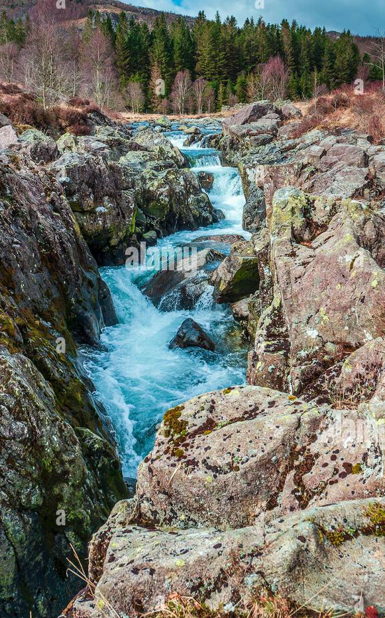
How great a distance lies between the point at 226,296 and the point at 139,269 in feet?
18.6

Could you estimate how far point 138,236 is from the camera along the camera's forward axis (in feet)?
70.8

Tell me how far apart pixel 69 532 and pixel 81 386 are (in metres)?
3.37

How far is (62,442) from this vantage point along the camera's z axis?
701 cm

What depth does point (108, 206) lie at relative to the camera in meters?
19.2

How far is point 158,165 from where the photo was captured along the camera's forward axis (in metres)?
26.7

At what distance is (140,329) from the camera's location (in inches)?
636

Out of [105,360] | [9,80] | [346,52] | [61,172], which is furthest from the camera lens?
[346,52]

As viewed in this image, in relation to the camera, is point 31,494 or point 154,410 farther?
point 154,410

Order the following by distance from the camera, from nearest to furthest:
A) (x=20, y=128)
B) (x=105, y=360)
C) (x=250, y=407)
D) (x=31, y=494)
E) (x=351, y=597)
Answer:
(x=351, y=597) → (x=250, y=407) → (x=31, y=494) → (x=105, y=360) → (x=20, y=128)

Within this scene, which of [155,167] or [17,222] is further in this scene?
[155,167]

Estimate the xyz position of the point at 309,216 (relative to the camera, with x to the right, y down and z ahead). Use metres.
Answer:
(2.71, -2.17, 9.92)

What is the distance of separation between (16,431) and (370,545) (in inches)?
201

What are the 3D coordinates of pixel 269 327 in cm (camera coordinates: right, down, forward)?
(157, 37, 884)

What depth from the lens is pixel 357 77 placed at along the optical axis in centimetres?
7441

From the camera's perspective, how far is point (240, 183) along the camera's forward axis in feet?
106

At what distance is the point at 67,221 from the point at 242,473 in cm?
1233

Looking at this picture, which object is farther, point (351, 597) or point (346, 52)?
point (346, 52)

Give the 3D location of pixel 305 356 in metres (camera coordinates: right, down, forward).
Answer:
(1.91, 0.80, 7.35)

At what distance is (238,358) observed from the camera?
13915 millimetres

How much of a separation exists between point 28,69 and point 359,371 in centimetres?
5085

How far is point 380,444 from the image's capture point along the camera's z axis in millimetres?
3726

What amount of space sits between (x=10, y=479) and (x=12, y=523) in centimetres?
58
